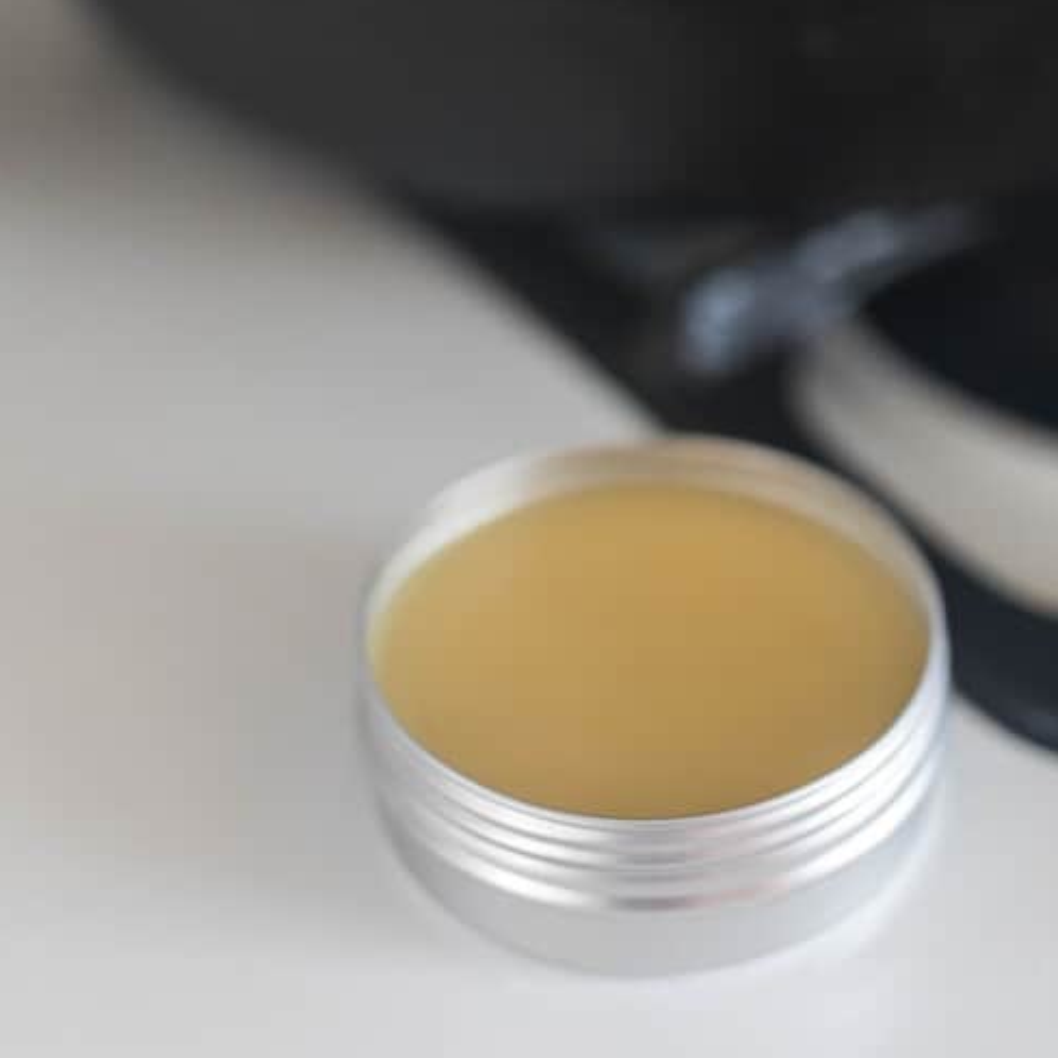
Estimate the actual length of the yellow wax in tin located at (650, 650). (Unit: cm) Number only.
=> 6.6
Where along the depth axis is the yellow wax in tin located at (650, 650), counting from the camera? (Unit: cm) Number only.
=> 43.3
Can you tell how far the metal tin located at (663, 860) is from the camera? (Unit: cm) Number only.
=> 40.4
how wide the open tin of balm located at (656, 702) is? (Unit: cm) Number only.
=> 6.8
Where along the depth axis is the open tin of balm located at (656, 702), counting from the camera? (Unit: cm) Number only.
=> 42.7
What's the minimum gripper opening that fits around the metal tin located at (663, 860)? (Unit: cm) Number only.
=> 6.4
